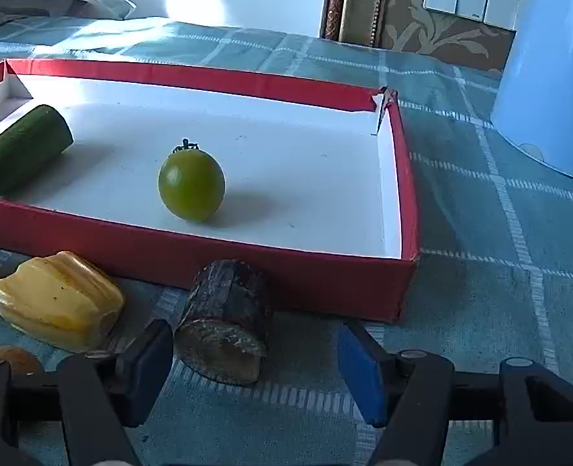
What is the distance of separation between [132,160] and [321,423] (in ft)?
0.64

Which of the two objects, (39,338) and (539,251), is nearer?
(39,338)

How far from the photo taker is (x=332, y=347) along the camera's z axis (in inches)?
7.70

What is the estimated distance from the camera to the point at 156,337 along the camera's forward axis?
0.363ft

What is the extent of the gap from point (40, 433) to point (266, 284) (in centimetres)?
10.1

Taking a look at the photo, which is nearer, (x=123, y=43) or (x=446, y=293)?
(x=446, y=293)

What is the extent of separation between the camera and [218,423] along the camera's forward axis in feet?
0.53

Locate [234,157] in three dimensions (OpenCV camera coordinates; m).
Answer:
(-0.032, -0.047, 0.299)

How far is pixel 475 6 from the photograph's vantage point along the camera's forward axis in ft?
1.86

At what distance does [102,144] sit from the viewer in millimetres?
297

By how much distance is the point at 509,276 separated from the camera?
9.58 inches

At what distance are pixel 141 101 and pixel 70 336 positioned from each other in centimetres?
23.0

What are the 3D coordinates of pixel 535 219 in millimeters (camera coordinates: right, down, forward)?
(167, -8, 295)

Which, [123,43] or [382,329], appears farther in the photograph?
[123,43]

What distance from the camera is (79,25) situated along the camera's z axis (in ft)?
1.75

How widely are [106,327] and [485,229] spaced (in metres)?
0.22

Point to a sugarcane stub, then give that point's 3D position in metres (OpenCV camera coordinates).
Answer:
(224,321), at (-0.021, 0.030, 0.160)

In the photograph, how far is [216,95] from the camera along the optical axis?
1.124 feet
